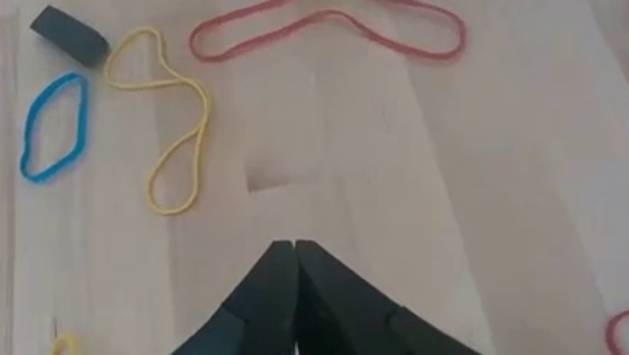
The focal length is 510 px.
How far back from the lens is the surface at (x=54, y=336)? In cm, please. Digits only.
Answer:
24.4
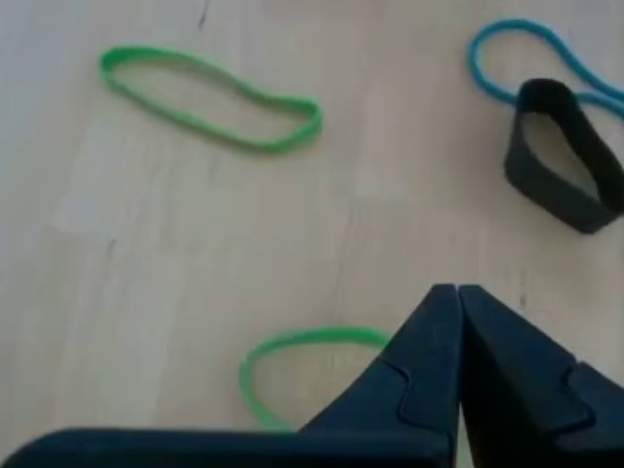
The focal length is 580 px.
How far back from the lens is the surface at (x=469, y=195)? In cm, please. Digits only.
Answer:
19.2
